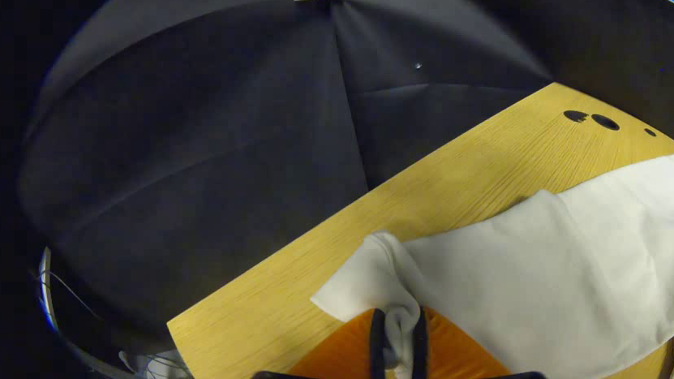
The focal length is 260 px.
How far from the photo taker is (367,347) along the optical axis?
0.090 m

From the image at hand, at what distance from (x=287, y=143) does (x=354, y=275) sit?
0.427 meters

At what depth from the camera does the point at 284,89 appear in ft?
1.563

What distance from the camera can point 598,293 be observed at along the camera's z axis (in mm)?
93

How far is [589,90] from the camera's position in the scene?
0.298 meters

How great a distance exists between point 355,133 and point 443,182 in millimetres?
348

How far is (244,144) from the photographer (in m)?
0.502

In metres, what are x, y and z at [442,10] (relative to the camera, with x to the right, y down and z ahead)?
(0.174, -0.416, 0.371)

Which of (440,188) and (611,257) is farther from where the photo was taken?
(440,188)

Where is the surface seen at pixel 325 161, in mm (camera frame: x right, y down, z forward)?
(-26, -68, 564)

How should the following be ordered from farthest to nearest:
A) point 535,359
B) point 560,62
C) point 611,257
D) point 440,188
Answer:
point 560,62
point 440,188
point 611,257
point 535,359

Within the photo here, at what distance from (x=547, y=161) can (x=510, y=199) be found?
0.092 m

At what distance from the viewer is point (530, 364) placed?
83 millimetres

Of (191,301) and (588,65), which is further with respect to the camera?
(191,301)

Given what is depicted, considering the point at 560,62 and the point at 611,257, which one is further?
the point at 560,62

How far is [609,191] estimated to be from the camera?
0.149 m

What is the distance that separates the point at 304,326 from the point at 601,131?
0.471 m

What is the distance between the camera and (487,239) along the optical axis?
0.518 ft

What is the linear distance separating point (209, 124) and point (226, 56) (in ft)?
0.502

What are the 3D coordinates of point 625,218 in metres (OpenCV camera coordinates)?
(0.257, 0.026, 0.122)

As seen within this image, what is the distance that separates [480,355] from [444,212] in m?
0.144

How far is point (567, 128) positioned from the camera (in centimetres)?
24.7

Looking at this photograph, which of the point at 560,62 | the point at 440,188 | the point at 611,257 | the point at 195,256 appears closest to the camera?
the point at 611,257
